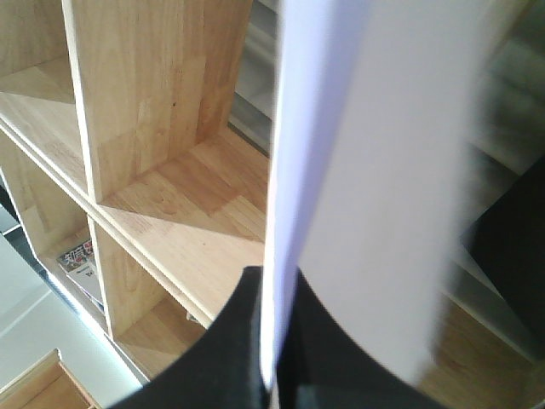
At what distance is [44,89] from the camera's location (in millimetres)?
792

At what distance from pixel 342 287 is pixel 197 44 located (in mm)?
503

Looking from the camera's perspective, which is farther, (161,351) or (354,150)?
(161,351)

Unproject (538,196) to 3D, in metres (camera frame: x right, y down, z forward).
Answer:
(0.329, 0.007, 0.514)

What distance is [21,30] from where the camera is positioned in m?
0.76

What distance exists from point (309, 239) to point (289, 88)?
7.5cm

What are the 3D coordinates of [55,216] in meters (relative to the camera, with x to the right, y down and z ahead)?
(-0.578, 0.071, 1.155)

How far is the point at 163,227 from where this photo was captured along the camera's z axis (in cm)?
65.9

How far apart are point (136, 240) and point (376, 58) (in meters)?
0.54

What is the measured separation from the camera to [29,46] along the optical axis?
78.7cm

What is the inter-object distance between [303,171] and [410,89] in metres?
0.12

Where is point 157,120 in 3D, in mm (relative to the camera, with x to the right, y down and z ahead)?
(-169, -108, 645)

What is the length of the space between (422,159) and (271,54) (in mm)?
643

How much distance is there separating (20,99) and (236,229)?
0.46 meters

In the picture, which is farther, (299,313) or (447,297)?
(447,297)

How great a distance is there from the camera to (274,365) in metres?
0.09

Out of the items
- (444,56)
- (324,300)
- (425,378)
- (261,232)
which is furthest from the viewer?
(261,232)

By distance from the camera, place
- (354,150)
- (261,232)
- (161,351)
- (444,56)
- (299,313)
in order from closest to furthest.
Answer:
(299,313), (354,150), (444,56), (261,232), (161,351)

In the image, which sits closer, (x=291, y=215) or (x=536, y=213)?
(x=291, y=215)

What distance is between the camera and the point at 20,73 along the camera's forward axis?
0.80 metres

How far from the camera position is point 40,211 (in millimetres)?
1099

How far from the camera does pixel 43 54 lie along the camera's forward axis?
0.82 m

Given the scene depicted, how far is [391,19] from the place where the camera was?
0.19 metres
